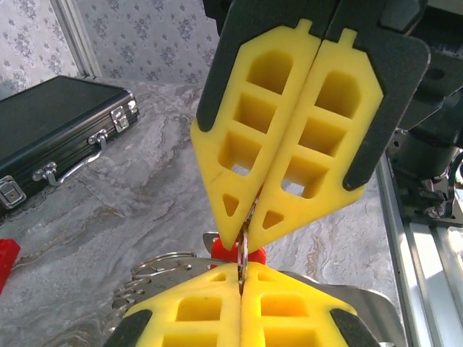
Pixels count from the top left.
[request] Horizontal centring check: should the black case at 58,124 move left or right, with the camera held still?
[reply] right
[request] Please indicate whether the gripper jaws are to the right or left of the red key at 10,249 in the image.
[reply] right
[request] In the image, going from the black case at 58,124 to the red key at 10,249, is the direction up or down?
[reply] down
